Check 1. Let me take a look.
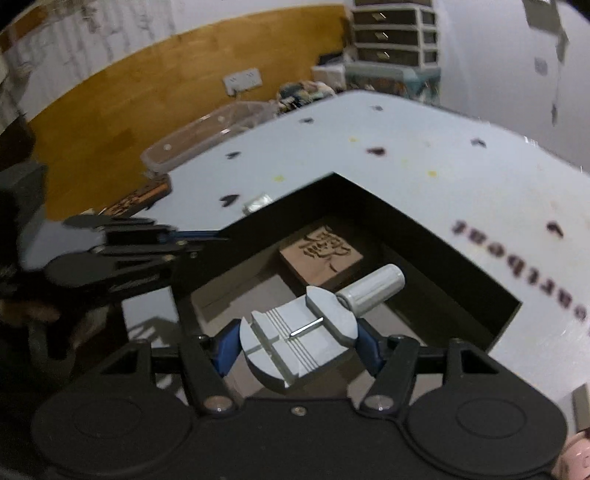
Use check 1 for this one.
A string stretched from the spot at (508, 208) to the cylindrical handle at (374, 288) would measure 0.270 metres.
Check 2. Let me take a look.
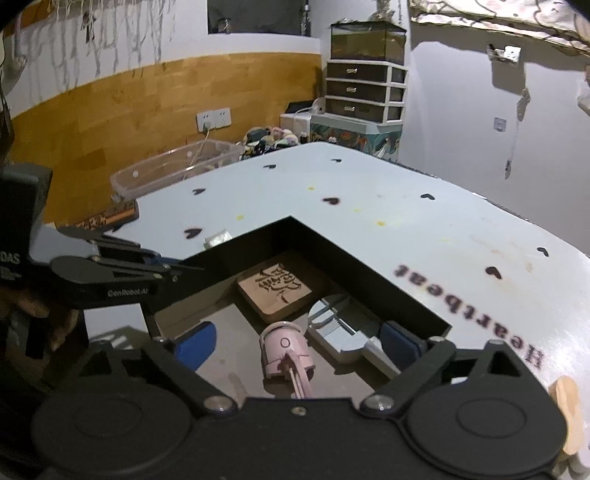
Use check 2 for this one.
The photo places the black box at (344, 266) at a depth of 0.248 metres.
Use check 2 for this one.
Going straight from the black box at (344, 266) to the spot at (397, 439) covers 0.208 metres.
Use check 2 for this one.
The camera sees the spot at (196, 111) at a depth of 1.013 metres.
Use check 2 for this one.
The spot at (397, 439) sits 0.043 metres from the camera.
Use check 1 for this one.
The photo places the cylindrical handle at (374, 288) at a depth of 0.132 metres.
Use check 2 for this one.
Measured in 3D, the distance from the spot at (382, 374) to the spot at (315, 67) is 1.589 metres.
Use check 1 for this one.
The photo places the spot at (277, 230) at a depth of 0.250 metres.
